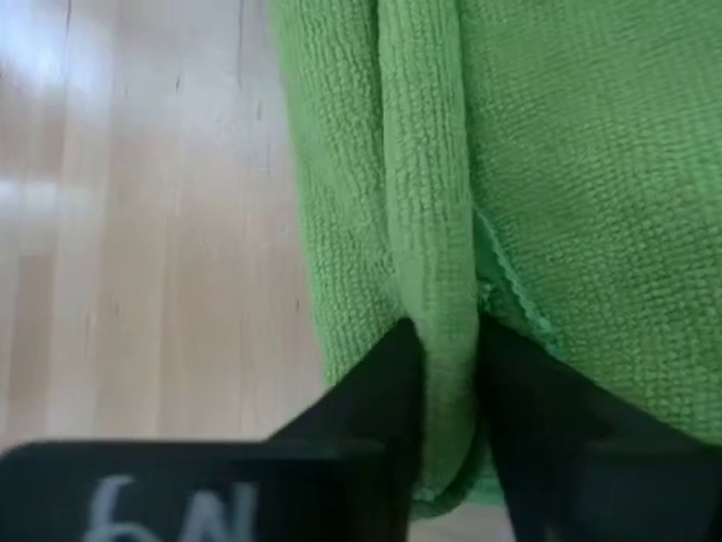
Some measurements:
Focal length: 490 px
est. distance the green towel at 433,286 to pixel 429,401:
0.9 inches
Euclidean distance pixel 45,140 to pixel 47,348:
3.7 inches
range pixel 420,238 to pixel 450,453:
1.7 inches
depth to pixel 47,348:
8.7 inches
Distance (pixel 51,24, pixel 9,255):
4.3 inches
